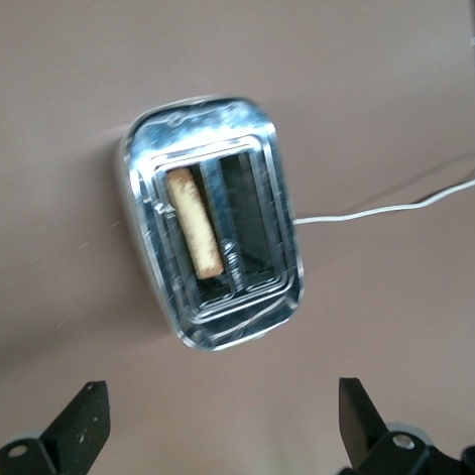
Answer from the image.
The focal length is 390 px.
<question>where's the bread from the tool tip, lateral vertical and depth
[inches] Positive means right and down and forward.</question>
<answer>(-1.6, -2.2, +8.7)</answer>
<question>Determine whether the gripper is lined up with the toaster to a tolerance of 1 inch. Reply YES or NO.</question>
<answer>NO.</answer>
<question>Distance the end effector must still advance to draw even with the toaster (inches)?</question>
<answer>9.2</answer>
